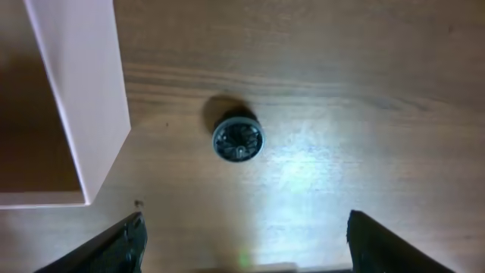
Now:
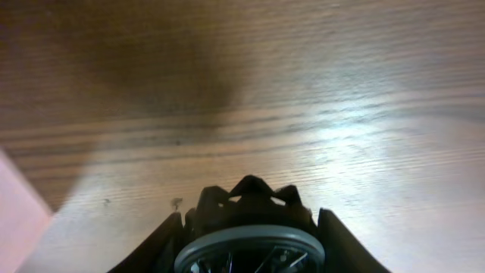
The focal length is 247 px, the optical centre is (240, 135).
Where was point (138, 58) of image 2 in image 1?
[224, 40]
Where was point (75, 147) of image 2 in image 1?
[168, 82]
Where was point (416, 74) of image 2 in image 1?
[348, 76]
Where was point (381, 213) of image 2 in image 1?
[325, 159]
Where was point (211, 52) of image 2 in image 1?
[259, 45]
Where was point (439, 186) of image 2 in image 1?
[356, 145]
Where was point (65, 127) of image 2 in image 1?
[169, 69]
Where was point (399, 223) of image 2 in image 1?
[334, 169]
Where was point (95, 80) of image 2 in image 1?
[198, 46]
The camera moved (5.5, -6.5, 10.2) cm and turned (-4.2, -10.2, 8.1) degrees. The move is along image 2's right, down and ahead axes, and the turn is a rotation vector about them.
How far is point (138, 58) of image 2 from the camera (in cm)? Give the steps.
In image 1: (224, 40)
Lens distortion: small
Corrected for the turn = (224, 40) rotated by (4.2, 10.2, -8.1) degrees = (253, 19)
Parallax in x = 253 - 138 = 115 px
Pixels from centre = 253 - 240 = 13 px
Depth = (focal length * move right - pixels from centre * move ahead) / parallax = (247 * 5.5 - 13 * 10.2) / 115 = (1358.5 - 132.6) / 115 = 1225.9 / 115 = 10.7 cm
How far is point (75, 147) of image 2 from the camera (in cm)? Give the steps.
In image 1: (168, 82)
Lens distortion: small
Corrected for the turn = (168, 82) rotated by (4.2, 10.2, -8.1) degrees = (205, 73)
Parallax in x = 205 - 75 = 130 px
Pixels from centre = 205 - 240 = -35 px
Depth = (focal length * move right - pixels from centre * move ahead) / parallax = (247 * 5.5 - (-35) * 10.2) / 130 = (1358.5 - (-357)) / 130 = 1715.5 / 130 = 13.2 cm
